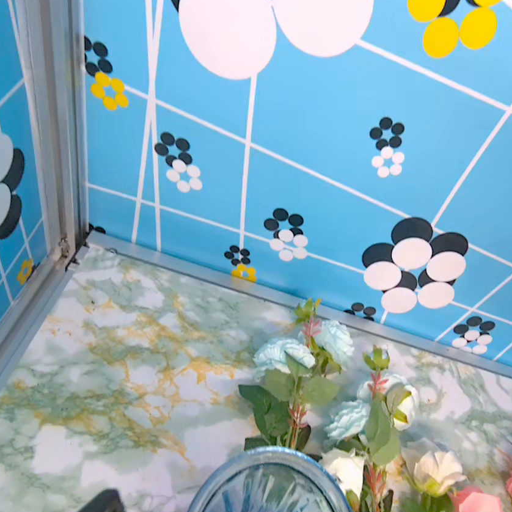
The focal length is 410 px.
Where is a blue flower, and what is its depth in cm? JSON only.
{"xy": [349, 418], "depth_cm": 47.9}
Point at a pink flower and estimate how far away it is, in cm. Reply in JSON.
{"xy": [475, 505], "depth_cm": 47.6}
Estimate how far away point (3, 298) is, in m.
0.473
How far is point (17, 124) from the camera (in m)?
0.395
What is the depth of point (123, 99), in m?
0.447
